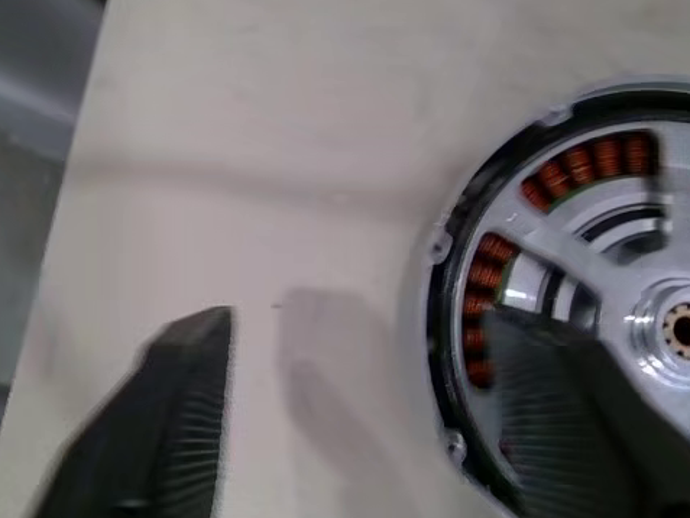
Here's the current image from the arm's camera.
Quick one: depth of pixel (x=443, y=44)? about 145 mm
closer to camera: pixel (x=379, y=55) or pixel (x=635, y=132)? pixel (x=635, y=132)
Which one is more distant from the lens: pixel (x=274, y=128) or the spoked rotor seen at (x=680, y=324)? pixel (x=274, y=128)
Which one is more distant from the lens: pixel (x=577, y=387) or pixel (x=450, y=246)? pixel (x=450, y=246)
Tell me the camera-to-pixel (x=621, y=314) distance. about 116 mm
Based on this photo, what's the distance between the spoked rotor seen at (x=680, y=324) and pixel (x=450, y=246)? about 48 mm
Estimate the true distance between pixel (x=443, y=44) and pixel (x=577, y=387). about 103 mm
